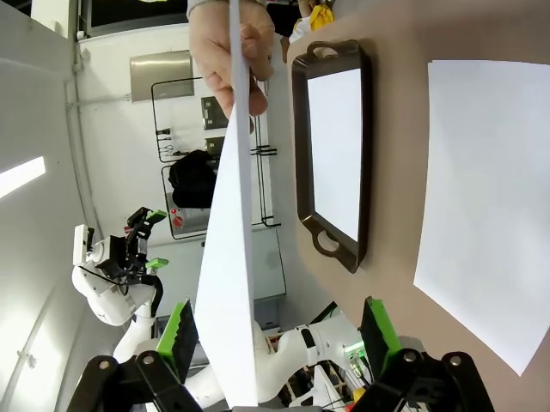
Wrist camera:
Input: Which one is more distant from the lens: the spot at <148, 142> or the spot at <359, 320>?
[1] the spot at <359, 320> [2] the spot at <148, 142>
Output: 2
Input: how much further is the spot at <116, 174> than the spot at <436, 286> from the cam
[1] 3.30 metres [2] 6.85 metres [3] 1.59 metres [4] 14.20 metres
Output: 1
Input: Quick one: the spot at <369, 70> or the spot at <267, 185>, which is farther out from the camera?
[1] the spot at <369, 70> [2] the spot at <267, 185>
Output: 2
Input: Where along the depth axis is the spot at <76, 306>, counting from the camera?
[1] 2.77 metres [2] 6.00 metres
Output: 1
